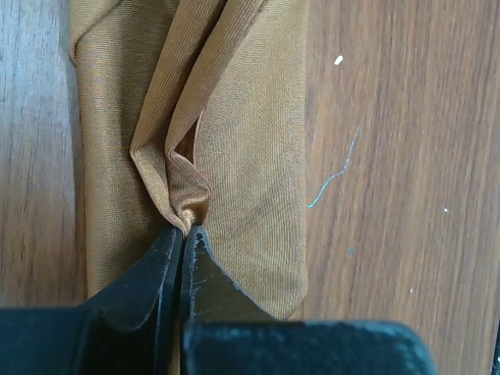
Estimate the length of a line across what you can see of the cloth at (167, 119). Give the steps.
Real span ≈ 8.5 cm
Opposite edges: (81, 119), (303, 119)
Span in the image = 303 - 81 = 222 px
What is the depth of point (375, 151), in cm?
19.6
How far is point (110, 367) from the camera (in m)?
0.045
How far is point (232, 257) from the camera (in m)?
0.153
